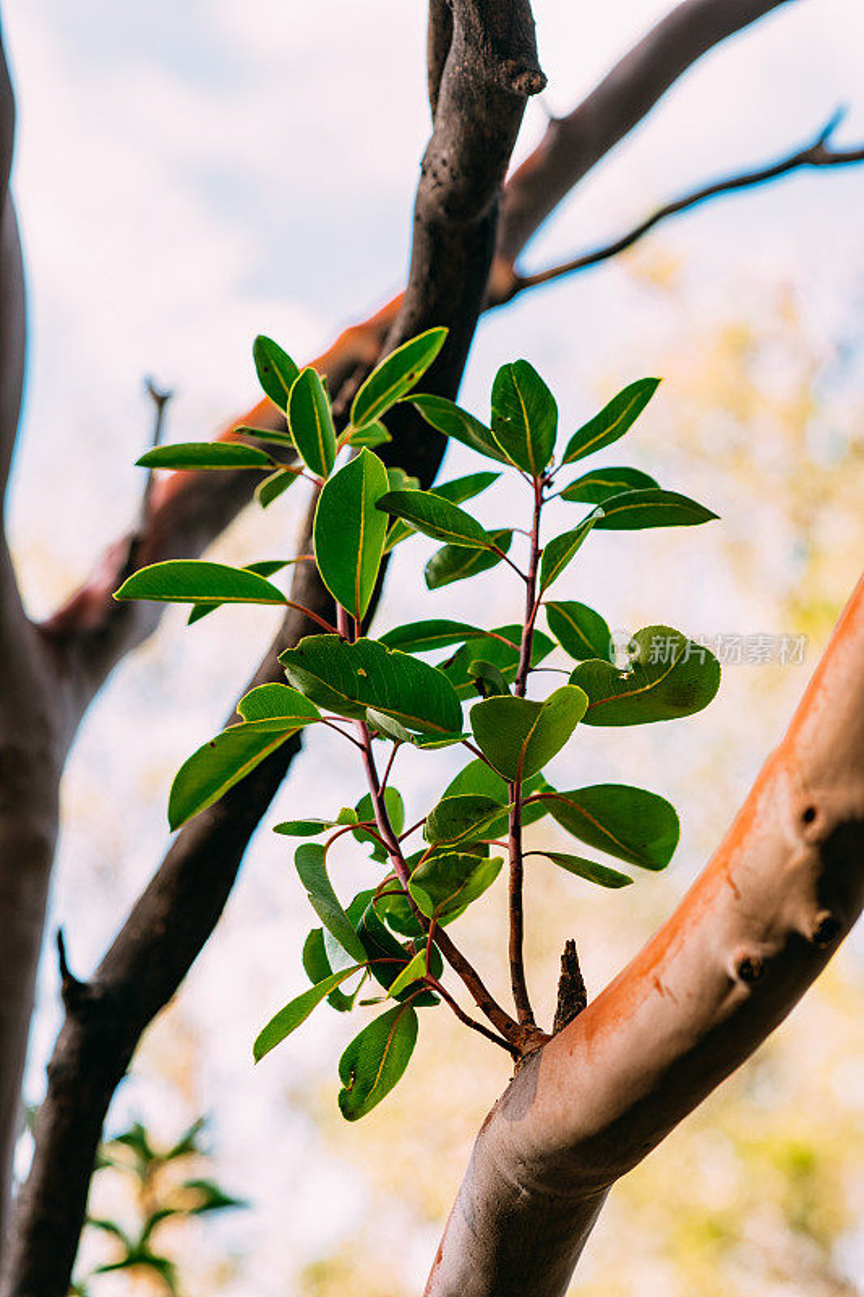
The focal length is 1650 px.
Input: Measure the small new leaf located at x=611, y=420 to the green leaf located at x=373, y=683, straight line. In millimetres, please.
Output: 162 millimetres.
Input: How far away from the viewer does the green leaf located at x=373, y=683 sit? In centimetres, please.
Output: 57.8 centimetres.
